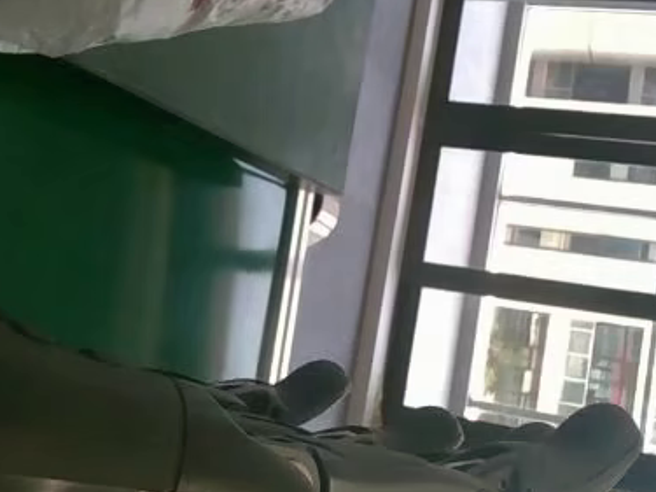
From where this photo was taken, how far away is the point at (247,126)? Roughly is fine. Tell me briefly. 0.5 metres, roughly.
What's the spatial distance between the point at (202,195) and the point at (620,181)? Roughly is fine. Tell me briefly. Around 2.3 metres.
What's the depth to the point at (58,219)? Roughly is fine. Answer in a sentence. The point at (58,219) sits about 0.4 metres away.
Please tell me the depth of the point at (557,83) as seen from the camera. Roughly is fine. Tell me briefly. 2.7 metres, roughly.
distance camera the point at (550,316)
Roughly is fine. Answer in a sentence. The point at (550,316) sits about 2.6 metres away.
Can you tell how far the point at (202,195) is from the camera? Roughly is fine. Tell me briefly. 0.5 metres or so.
